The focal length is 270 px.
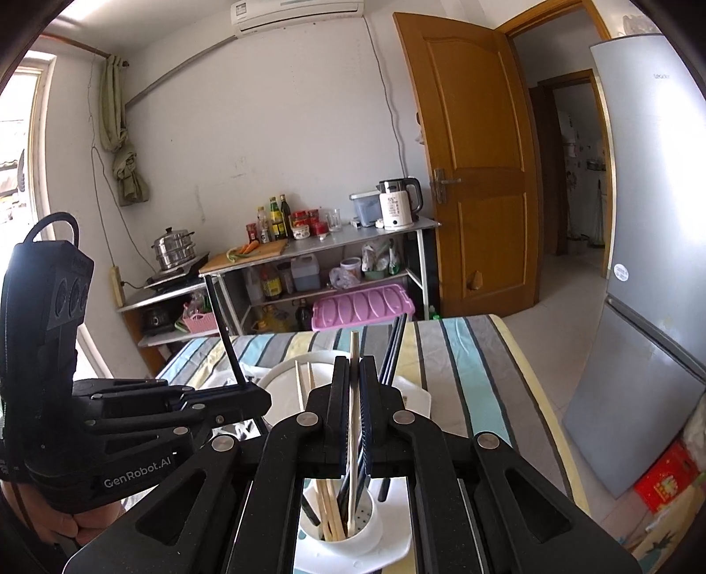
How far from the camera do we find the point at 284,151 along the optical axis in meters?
1.428

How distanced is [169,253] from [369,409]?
1565 mm

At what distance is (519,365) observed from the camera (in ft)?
1.194

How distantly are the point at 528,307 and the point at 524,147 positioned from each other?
1105mm

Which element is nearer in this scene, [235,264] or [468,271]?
[235,264]

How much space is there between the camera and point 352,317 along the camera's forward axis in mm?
1406

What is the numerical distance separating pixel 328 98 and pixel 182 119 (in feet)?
3.165

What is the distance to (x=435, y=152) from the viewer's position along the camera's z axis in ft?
3.884

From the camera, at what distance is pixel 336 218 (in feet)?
5.044

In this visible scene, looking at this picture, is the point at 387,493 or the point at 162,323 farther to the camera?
the point at 162,323

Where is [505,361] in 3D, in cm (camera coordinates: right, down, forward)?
(24.9, 10.4, 38.1)

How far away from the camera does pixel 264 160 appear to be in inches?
56.41

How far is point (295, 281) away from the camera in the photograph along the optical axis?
159.1cm

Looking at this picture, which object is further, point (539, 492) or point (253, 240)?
point (253, 240)

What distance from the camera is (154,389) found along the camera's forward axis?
12.8 centimetres

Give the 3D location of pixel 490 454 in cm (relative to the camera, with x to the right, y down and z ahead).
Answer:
(3.8, 4.3, 5.8)

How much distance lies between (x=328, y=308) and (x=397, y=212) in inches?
25.80
